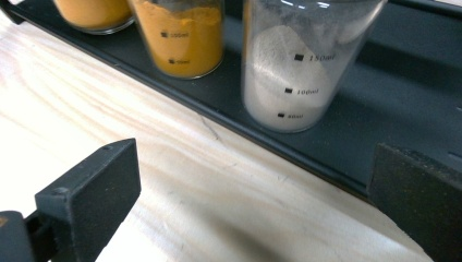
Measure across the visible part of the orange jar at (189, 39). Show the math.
Real span ≈ 5.3 cm
Opposite edges: (143, 39), (221, 39)
Apparent span = 221 − 143 = 78 px
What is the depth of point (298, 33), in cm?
9.6
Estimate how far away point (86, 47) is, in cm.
19.7
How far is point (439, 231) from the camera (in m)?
0.06
